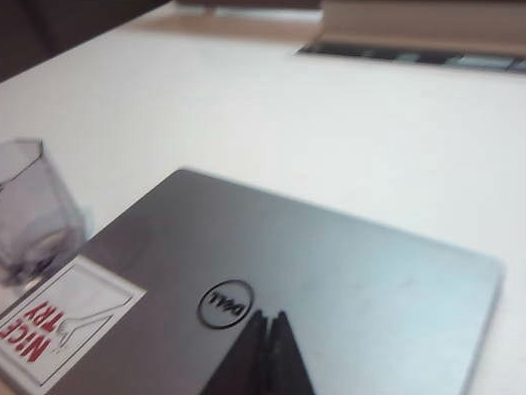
Suppose the image is cut in two down the middle and only the left piece is saved. Is the cup @ 26,208 in the saved piece?
Answer: Yes
To make the cup @ 26,208 bump the laptop lid @ 319,265 by a sideways shove, should the shove go leftward or rightward, as the camera sees it?
Answer: Rightward
